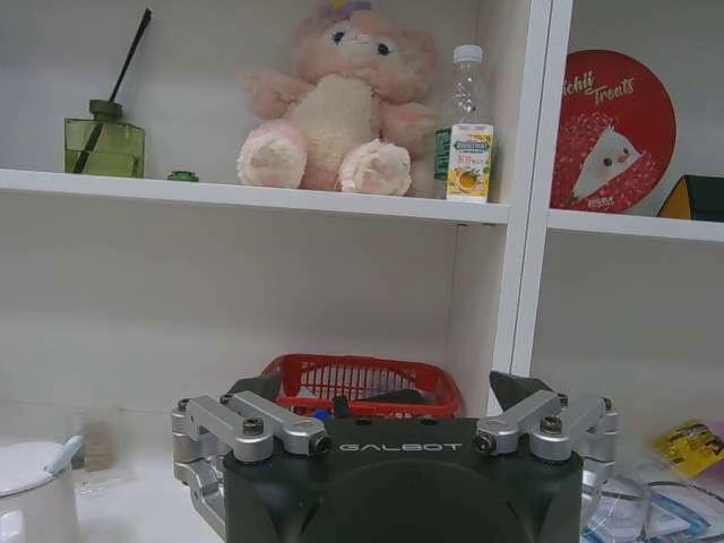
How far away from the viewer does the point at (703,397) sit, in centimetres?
68.7 centimetres
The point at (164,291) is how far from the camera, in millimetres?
671 millimetres
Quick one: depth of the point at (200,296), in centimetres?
67.2 centimetres
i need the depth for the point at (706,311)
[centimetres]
67.0 centimetres
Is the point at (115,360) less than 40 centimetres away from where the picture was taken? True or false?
false
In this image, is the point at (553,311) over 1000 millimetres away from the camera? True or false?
false
